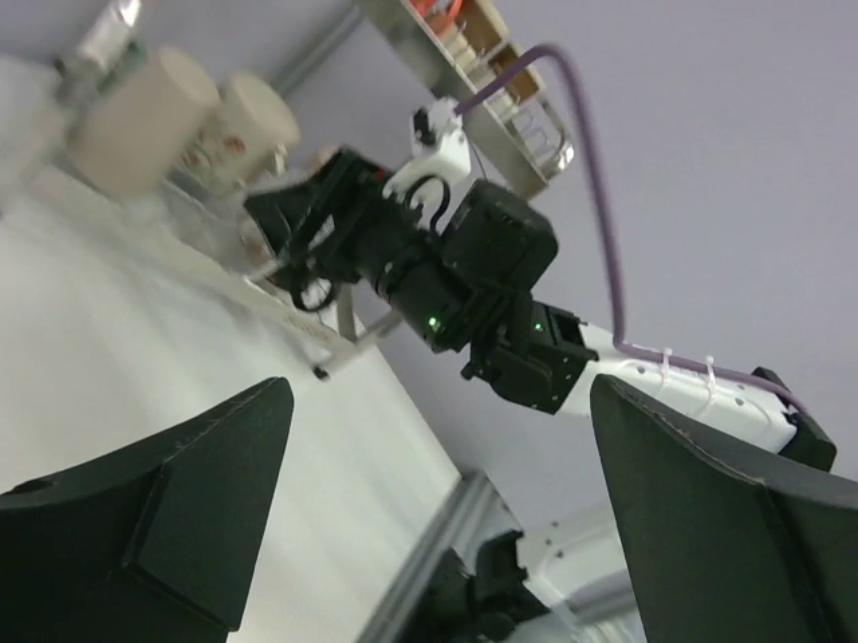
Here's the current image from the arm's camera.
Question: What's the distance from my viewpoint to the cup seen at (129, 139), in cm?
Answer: About 46.5 cm

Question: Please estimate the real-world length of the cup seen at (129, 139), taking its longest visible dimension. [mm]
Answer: About 148 mm

